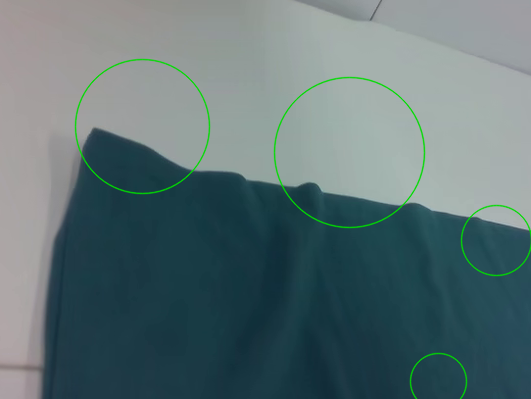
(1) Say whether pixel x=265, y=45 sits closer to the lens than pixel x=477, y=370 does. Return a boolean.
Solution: False
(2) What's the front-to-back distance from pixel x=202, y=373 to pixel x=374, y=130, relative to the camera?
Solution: 0.297 meters.
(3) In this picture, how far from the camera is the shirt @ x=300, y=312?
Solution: 0.376 meters.
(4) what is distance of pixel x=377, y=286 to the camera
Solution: 0.426 meters.
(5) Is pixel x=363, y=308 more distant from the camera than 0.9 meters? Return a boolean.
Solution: False
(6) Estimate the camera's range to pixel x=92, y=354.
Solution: 0.297 meters.
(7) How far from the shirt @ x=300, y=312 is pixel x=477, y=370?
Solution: 0.131 meters.
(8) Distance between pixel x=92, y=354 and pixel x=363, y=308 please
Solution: 0.186 meters.
